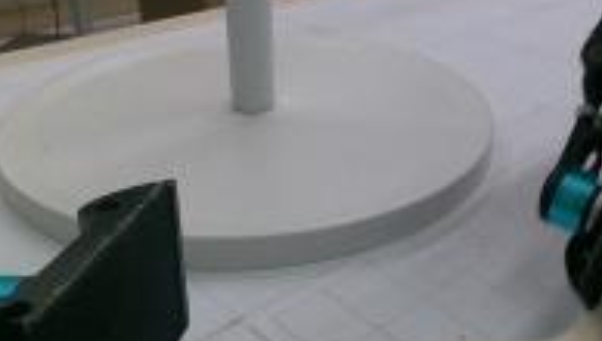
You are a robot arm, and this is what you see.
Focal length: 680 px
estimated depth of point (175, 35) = 17.8in
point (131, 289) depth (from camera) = 3.5in
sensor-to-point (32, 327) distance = 2.7in
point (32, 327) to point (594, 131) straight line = 6.1in
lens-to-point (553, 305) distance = 7.8in
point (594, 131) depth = 6.9in
